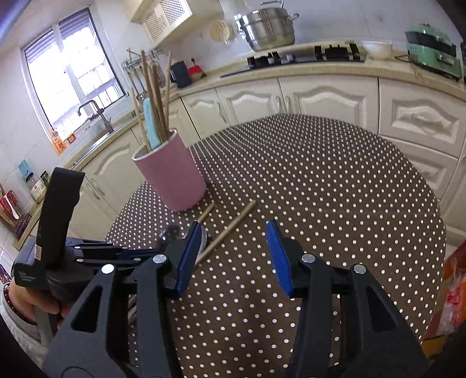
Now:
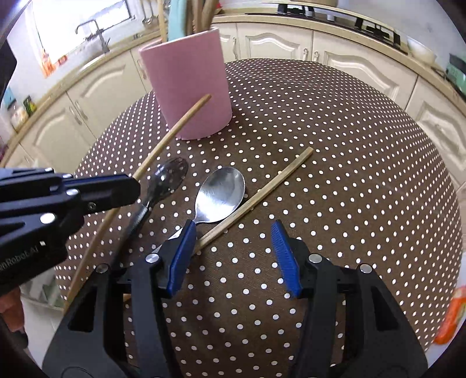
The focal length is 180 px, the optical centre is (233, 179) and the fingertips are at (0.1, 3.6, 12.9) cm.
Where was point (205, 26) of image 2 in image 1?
[169, 128]
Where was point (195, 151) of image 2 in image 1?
[183, 219]
